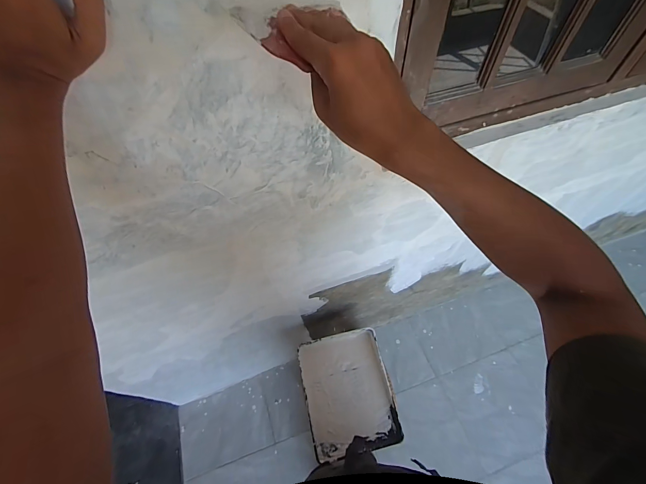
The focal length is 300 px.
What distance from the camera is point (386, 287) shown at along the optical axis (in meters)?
1.09

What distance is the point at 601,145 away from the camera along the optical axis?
753mm

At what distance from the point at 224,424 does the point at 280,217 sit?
1.19 m

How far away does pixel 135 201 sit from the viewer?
1.455 ft

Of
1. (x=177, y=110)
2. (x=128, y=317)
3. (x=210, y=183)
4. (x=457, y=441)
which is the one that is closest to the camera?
(x=177, y=110)

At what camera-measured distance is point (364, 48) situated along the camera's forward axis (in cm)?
22.6

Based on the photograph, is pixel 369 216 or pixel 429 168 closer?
pixel 429 168

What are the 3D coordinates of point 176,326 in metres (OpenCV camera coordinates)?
(-0.390, 0.226, 0.816)

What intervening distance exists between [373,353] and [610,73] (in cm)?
94.0

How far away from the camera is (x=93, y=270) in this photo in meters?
0.52

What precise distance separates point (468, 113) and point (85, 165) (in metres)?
0.61

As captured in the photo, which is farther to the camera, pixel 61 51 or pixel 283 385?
pixel 283 385

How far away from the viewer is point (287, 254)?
0.70 m

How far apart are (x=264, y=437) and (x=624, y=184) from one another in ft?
5.49

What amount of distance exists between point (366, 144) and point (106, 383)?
107.3 cm

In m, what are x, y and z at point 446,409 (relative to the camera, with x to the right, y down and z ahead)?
(0.540, 0.733, 1.326)

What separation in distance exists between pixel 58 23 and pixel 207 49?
0.400ft

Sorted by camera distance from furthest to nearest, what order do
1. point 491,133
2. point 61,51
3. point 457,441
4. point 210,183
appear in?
1. point 457,441
2. point 491,133
3. point 210,183
4. point 61,51

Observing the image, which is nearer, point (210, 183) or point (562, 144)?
point (210, 183)

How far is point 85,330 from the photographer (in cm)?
22.8

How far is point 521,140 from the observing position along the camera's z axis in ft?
2.02

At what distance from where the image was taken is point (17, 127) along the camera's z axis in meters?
0.24

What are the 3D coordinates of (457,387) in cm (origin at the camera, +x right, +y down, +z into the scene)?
(61.0, 66.0, 137.0)
